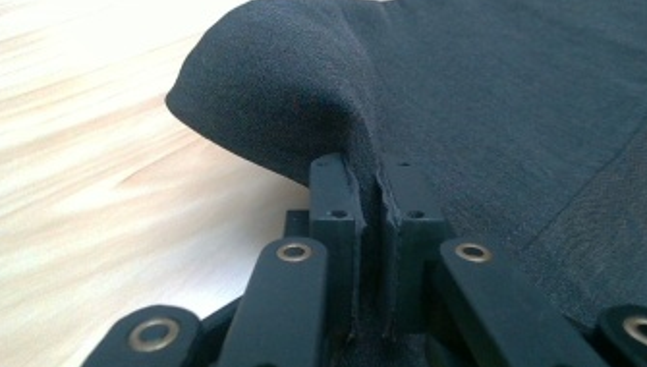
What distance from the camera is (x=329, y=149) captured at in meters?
0.118

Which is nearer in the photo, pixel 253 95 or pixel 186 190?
pixel 253 95

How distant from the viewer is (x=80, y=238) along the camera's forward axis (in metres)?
0.171

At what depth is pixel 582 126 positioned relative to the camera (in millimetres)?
191

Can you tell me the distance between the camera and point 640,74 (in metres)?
0.206

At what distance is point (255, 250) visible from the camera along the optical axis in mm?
164

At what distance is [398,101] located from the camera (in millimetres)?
196

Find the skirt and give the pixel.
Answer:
[549, 109]

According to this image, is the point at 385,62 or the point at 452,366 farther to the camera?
the point at 385,62

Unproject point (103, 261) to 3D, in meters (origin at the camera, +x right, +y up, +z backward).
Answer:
(-0.087, -0.031, -0.165)

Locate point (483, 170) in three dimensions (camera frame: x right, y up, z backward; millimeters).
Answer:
(68, 5, -177)

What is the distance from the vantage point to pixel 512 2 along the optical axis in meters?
0.232

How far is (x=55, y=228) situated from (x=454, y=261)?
16.7 centimetres

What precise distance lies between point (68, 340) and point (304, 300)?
133 mm

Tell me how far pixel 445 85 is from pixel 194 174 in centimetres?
12.4

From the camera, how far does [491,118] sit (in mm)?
192

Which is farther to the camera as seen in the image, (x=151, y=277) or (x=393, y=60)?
(x=393, y=60)

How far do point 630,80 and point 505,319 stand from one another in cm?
20.5
